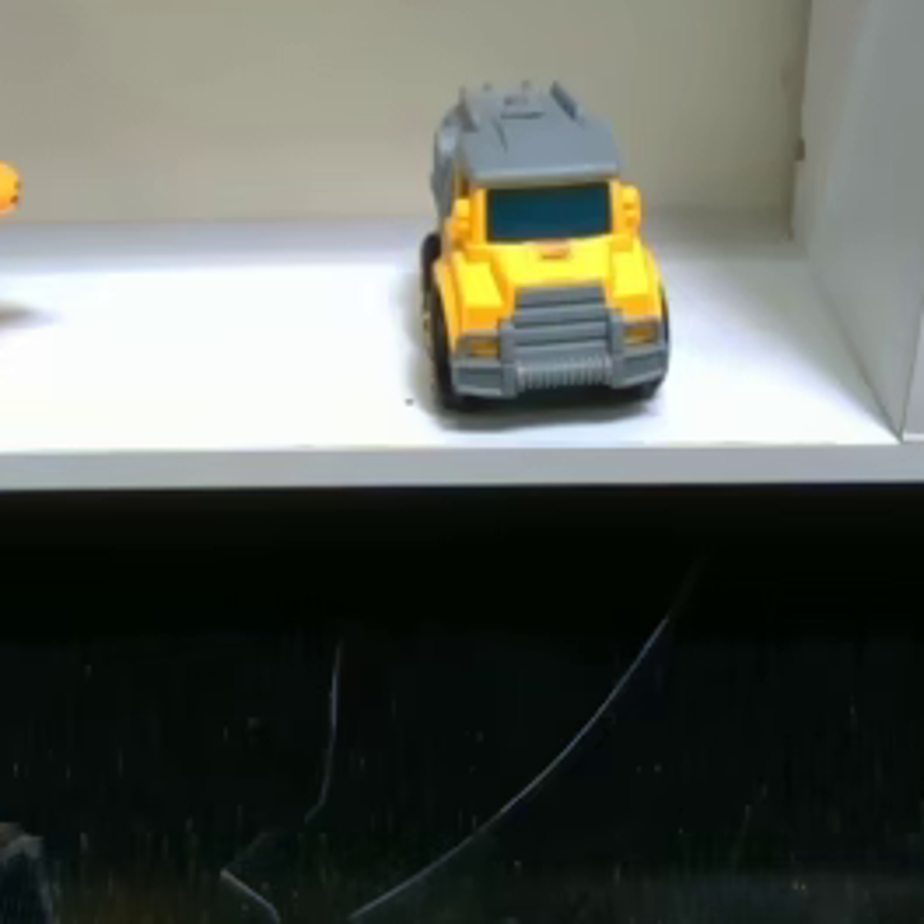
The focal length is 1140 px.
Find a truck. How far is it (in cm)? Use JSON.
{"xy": [547, 246], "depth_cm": 29.1}
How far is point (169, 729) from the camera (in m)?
0.35
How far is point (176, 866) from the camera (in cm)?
30.0
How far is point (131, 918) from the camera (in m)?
0.29
